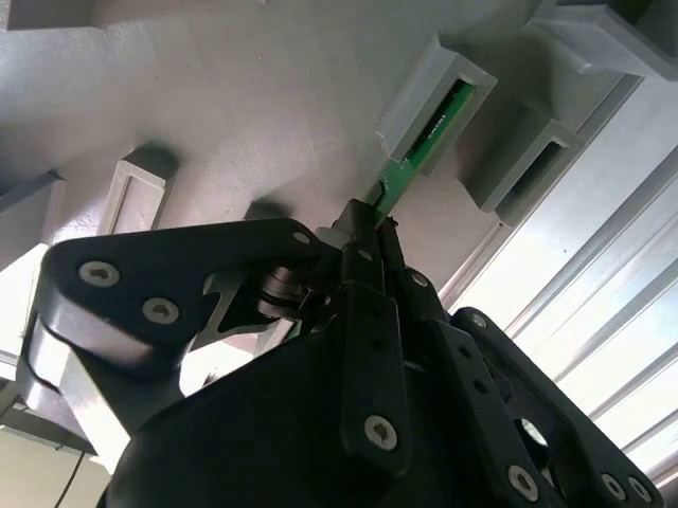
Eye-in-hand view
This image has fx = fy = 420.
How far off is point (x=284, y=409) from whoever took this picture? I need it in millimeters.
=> 70mm
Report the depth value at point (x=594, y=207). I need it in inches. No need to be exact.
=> 7in
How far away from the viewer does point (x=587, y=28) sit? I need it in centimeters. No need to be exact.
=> 11cm
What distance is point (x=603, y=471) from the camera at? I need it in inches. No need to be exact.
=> 3in
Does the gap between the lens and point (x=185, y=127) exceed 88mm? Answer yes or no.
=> Yes
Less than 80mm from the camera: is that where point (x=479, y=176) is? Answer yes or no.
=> No
